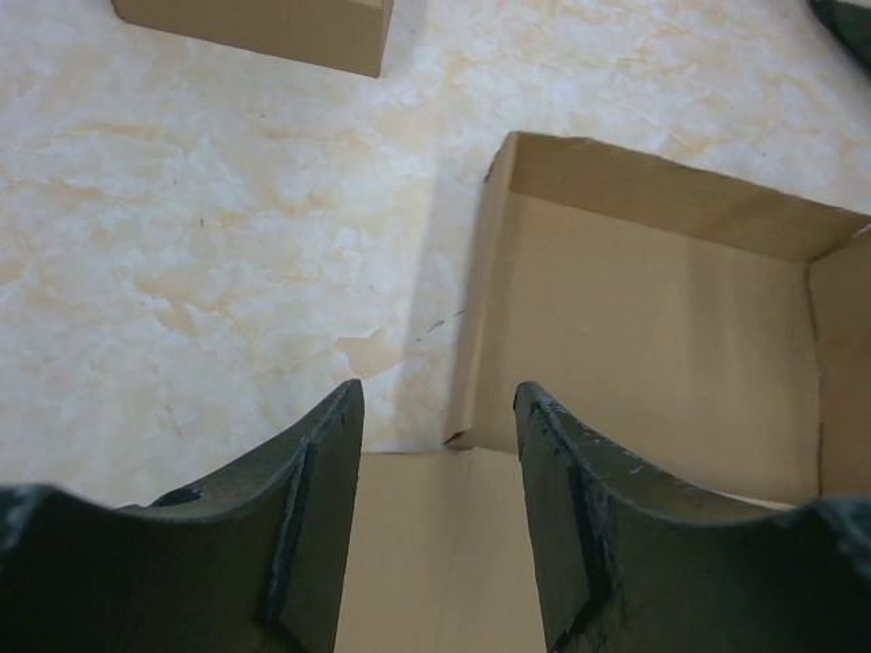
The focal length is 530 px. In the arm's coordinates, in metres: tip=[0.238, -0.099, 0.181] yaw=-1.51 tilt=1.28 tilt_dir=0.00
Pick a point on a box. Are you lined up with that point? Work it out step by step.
Box: pixel (687, 305)
Spot straight below the gripper: (394, 473)
Offset right in the image ≈ 0.203 m
Offset up in the image ≈ 0.121 m
Image right, in the arm's axes = (cos(yaw), sin(yaw)) = (cos(-1.51), sin(-1.51)) = (0.061, -0.998)
Image up, in the arm's axes = (-sin(yaw), cos(yaw)) = (0.998, 0.061)
Move = offset right * image right + offset up * image up = 0.203 * (0.061, -0.998) + 0.121 * (0.998, 0.061) = (0.133, -0.195) m
New position = tip + move = (0.238, -0.099) + (0.133, -0.195) = (0.371, -0.294) m
Distance to move = sqrt(0.133^2 + (-0.195)^2) = 0.236 m
Lined up (within 0.02 m)? 0.236 >= 0.02, so no
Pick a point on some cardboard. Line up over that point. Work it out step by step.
Cardboard: pixel (340, 34)
Spot straight below the gripper: (394, 473)
Offset right in the image ≈ -0.053 m
Offset up in the image ≈ 0.287 m
Image right, in the arm's axes = (cos(yaw), sin(yaw)) = (cos(-1.51), sin(-1.51)) = (0.061, -0.998)
Image up, in the arm's axes = (-sin(yaw), cos(yaw)) = (0.998, 0.061)
Move = offset right * image right + offset up * image up = -0.053 * (0.061, -0.998) + 0.287 * (0.998, 0.061) = (0.283, 0.070) m
New position = tip + move = (0.238, -0.099) + (0.283, 0.070) = (0.521, -0.029) m
Distance to move = sqrt(0.283^2 + 0.070^2) = 0.292 m
Lined up before moving (within 0.02 m)? 0.292 >= 0.02, so no
